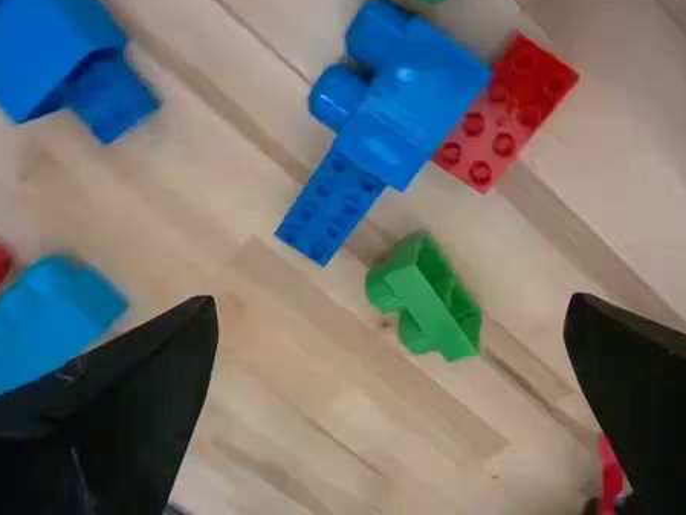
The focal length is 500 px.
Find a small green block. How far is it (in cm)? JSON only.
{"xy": [427, 295], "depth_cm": 24.3}
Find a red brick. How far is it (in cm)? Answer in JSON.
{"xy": [508, 110], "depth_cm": 20.8}
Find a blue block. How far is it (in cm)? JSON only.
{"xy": [381, 110], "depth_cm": 20.7}
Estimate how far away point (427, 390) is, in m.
0.316
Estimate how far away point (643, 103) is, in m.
0.217
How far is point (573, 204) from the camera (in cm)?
24.3
